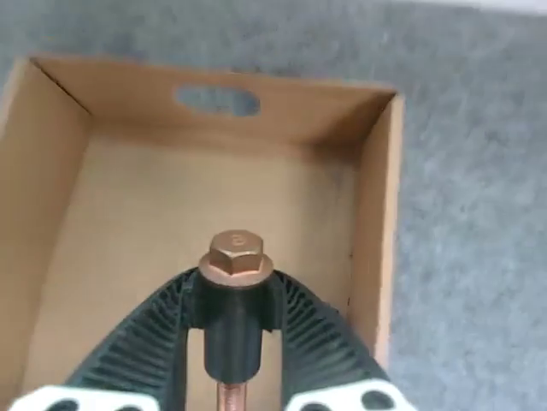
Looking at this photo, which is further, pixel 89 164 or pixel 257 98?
pixel 89 164

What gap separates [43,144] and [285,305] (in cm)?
17.8

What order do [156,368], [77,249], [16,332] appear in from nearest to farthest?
[156,368]
[16,332]
[77,249]

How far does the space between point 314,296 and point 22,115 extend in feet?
0.588

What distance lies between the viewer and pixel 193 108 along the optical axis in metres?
0.232

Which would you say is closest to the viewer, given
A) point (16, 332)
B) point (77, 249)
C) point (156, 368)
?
point (156, 368)

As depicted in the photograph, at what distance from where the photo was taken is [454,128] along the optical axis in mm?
241

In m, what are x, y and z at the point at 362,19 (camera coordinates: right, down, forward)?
(0.058, -0.129, 0.269)

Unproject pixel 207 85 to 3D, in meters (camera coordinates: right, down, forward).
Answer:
(-0.038, -0.063, 0.204)

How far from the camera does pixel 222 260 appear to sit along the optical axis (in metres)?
0.109

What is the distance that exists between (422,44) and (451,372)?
0.666ft

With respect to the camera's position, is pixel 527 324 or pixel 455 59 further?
pixel 455 59

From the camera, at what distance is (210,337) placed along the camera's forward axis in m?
0.115

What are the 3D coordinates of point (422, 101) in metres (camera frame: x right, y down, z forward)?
(0.091, -0.066, 0.248)

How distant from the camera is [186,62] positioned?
27.4 centimetres

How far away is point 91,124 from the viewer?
0.253 metres

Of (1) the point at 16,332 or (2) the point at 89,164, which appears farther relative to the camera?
(2) the point at 89,164

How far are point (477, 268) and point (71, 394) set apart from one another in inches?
8.27

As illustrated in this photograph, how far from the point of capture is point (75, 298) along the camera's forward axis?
23.5cm

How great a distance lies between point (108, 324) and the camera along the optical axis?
0.231 metres

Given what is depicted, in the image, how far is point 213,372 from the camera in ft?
0.392

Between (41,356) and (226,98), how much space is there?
188mm

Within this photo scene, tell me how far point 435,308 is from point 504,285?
0.041m
